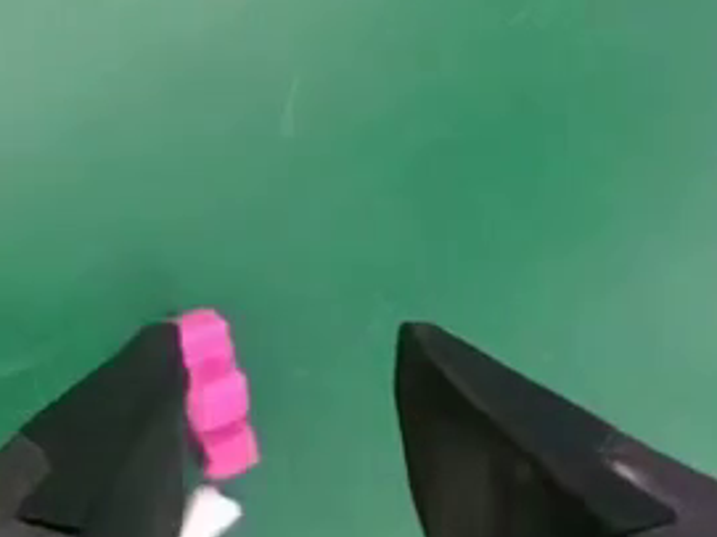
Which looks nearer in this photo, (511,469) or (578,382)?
(511,469)

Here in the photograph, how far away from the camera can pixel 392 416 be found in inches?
8.28

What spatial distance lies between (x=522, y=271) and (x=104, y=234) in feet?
0.364

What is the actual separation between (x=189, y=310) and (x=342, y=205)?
0.146ft

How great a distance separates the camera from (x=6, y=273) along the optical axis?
0.159 m

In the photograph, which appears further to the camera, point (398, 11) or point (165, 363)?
point (398, 11)

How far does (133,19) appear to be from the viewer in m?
0.171

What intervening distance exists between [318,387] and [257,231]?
0.127 ft

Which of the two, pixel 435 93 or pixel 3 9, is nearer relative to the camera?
pixel 3 9

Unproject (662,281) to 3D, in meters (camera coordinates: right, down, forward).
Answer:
(0.084, 0.003, 0.259)

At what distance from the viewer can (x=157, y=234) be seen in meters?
0.176

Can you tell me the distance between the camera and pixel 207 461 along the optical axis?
0.588ft

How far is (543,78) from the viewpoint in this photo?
0.232 meters

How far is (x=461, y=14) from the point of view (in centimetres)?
21.7

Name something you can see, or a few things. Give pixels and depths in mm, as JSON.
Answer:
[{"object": "pink trinket", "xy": [210, 392], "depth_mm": 174}]

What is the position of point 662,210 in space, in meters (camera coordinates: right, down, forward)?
(0.084, -0.017, 0.258)

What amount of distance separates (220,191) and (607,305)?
11.8 cm

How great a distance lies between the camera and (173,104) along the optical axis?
0.177 meters
